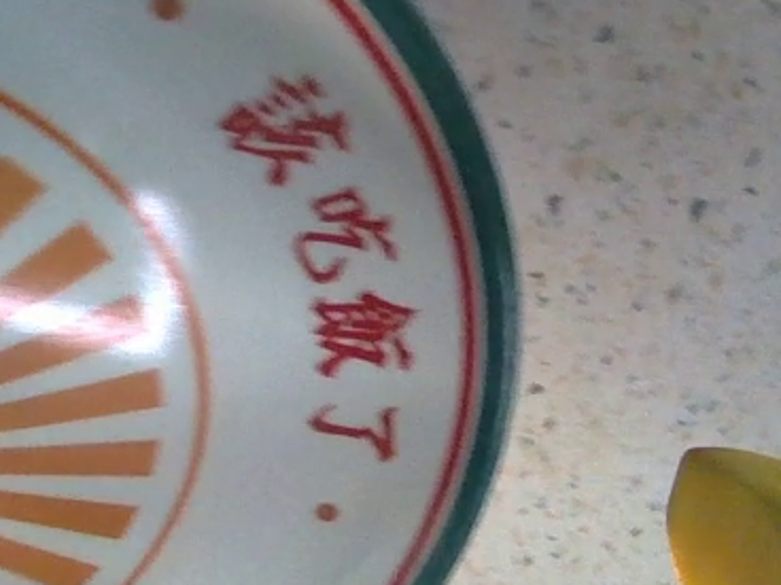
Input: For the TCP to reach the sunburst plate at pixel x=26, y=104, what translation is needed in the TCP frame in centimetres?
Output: left: 3.1 cm; up: 3.8 cm; forward: 2.2 cm
